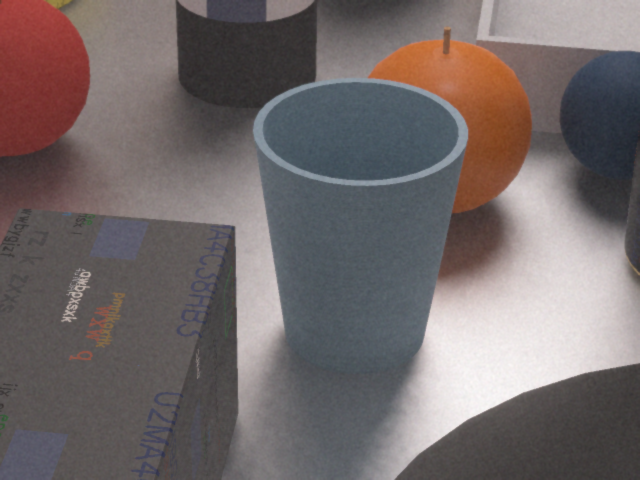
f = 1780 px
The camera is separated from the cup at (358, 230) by five hundred fifty-six millimetres.
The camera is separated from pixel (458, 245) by six hundred sixty-three millimetres.
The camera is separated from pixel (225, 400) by five hundred forty-six millimetres.
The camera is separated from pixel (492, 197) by six hundred sixty-seven millimetres.
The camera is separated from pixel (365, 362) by five hundred ninety-four millimetres.
